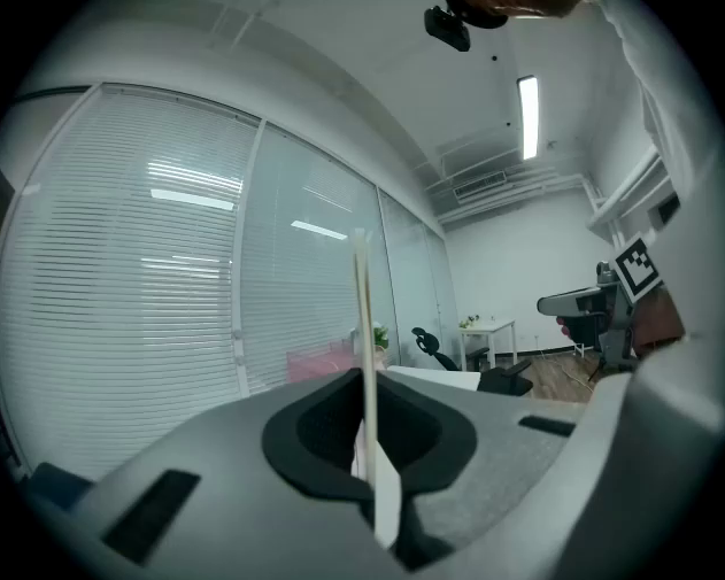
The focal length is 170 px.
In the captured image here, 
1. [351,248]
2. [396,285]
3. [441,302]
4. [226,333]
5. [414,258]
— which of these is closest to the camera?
[226,333]

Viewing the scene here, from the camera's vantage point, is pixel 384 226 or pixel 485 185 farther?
pixel 485 185

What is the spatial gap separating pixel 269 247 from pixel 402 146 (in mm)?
2751

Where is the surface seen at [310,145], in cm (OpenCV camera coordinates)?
(-36.5, -102.8, 98.9)

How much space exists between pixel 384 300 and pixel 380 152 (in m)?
1.89

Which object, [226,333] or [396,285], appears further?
[396,285]

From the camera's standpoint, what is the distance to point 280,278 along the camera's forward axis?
73.2 centimetres

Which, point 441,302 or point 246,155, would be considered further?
point 441,302

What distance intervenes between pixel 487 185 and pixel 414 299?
2933mm

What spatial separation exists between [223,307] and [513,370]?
1.73 meters

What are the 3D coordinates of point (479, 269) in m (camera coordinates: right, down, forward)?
(2.300, -0.404, 3.018)

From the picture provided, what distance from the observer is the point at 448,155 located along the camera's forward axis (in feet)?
7.67

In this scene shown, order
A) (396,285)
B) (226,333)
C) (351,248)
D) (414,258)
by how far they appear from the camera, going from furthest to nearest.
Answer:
(414,258) > (396,285) > (351,248) > (226,333)

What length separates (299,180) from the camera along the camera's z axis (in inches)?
34.71

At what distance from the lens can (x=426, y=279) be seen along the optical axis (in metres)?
2.08

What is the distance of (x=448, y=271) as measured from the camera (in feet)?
10.13

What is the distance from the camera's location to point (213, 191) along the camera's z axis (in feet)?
1.75

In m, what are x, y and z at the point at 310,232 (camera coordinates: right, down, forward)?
(-0.282, -0.314, 0.898)

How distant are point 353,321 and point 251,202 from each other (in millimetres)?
823

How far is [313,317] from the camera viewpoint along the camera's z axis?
823mm

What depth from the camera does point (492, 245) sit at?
290.2 centimetres

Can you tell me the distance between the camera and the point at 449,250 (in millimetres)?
3366

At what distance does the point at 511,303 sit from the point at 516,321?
33.4 cm
